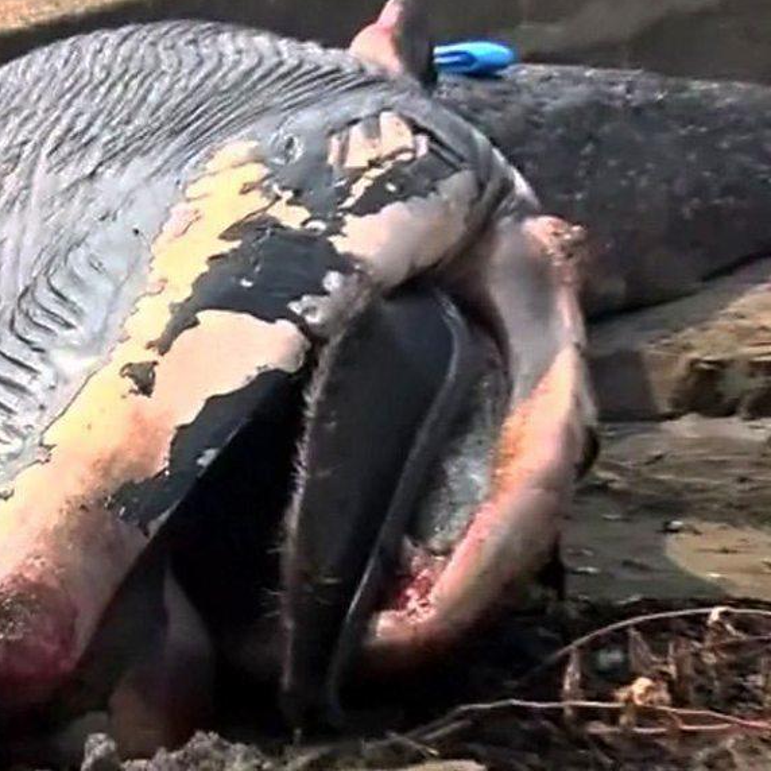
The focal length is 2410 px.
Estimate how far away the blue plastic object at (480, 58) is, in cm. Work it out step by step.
Endpoints: (433, 58), (517, 58)
Real size ≈ 23.4 cm
Size in pixels = 517 - 433 = 84 px
Distance from the camera = focal length · real size / size in pixels = 2410 · 23.4 / 84 = 671.4 cm
